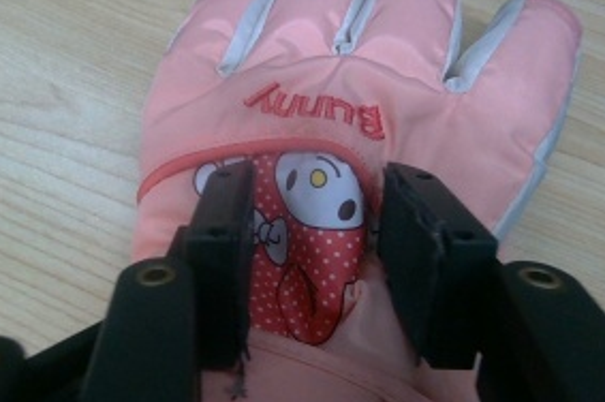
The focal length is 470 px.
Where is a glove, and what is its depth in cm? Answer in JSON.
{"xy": [315, 84], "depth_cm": 10.6}
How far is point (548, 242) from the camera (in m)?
0.141
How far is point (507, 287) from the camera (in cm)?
6.5
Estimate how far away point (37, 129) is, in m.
0.138
